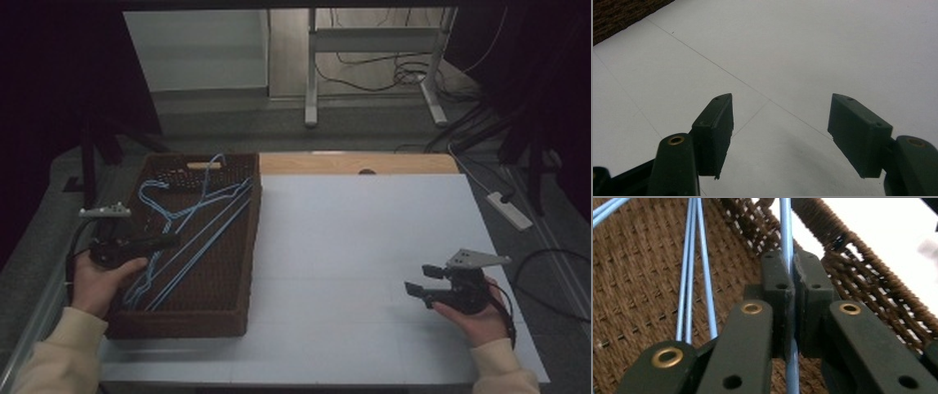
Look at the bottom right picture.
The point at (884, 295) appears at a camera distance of 199mm.
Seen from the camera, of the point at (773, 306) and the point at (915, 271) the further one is the point at (915, 271).
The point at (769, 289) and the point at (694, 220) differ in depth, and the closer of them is the point at (769, 289).
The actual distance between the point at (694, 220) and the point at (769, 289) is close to 227mm.
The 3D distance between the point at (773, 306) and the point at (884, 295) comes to 147mm.
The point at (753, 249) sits 293mm from the camera.
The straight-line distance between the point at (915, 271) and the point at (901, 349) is 436mm.
